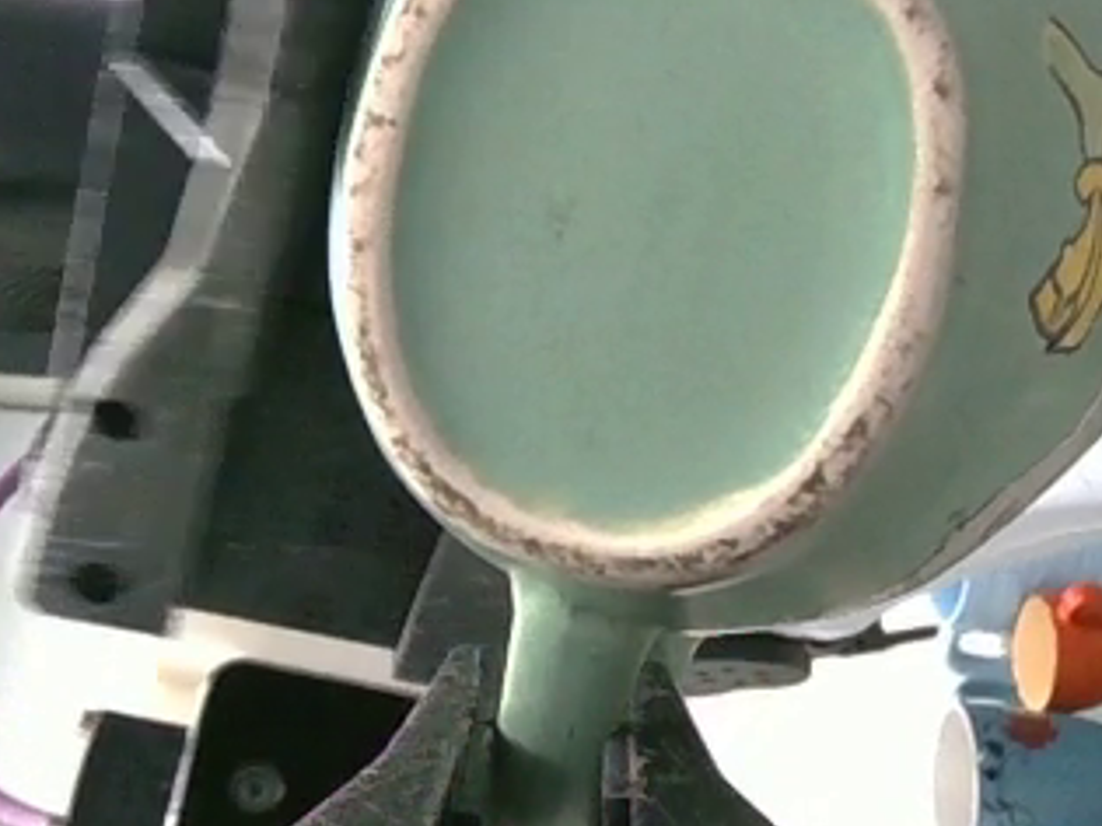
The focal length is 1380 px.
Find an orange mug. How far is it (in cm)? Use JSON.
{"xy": [1075, 649], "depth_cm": 69.1}
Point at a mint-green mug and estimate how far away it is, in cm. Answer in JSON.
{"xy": [788, 141], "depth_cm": 10.7}
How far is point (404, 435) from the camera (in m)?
0.116
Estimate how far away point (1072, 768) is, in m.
0.658
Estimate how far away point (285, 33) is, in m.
0.180
